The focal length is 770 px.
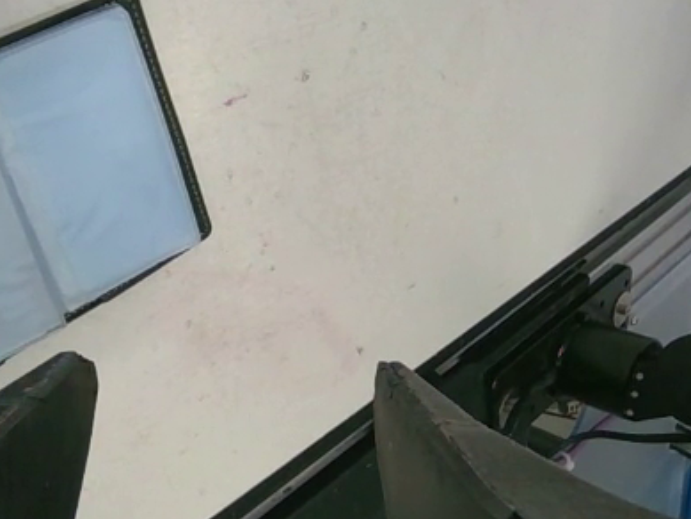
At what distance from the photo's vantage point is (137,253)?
0.291 m

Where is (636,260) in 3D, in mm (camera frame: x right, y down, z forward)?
(243, 2, 681)

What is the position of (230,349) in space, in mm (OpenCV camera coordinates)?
(-55, 42, 356)

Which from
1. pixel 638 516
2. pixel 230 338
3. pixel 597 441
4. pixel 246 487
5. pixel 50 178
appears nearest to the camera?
pixel 638 516

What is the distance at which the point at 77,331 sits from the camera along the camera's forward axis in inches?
11.50

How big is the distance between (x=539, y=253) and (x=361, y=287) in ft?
0.612

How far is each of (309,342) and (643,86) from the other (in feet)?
1.200

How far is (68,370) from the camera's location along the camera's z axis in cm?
12.8

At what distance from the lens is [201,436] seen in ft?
1.163

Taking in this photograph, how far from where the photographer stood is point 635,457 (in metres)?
0.762

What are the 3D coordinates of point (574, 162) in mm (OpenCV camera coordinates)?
(157, -67, 559)

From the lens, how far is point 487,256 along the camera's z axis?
0.504m

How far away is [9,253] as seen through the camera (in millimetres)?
253

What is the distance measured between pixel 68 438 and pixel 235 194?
0.715ft

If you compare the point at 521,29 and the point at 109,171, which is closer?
the point at 109,171

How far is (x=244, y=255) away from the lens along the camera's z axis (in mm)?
349

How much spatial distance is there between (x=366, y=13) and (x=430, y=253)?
14.7 cm

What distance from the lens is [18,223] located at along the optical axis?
0.253m

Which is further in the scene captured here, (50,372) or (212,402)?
(212,402)

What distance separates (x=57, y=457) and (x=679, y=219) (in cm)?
70.3

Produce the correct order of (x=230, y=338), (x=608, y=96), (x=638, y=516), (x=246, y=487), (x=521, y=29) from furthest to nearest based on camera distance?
(x=608, y=96) → (x=521, y=29) → (x=246, y=487) → (x=230, y=338) → (x=638, y=516)

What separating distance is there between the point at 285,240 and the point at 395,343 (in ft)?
0.390
